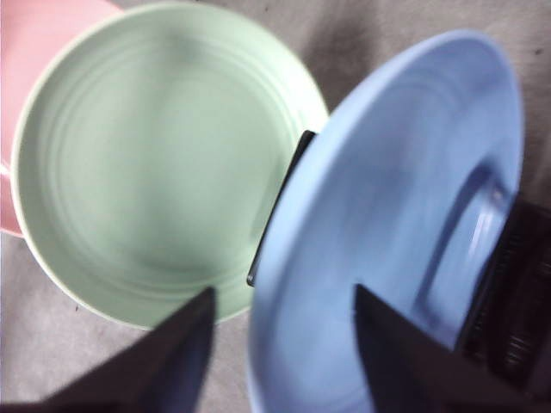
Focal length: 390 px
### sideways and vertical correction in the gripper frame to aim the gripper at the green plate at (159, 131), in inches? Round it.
Move 3 in left and 1 in up.

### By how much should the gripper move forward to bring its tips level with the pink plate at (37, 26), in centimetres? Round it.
Something like 24 cm.

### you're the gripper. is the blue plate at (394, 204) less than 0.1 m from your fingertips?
Yes

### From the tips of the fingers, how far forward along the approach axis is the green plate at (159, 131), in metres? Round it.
0.14 m ahead.

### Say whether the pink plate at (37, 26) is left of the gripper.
Yes

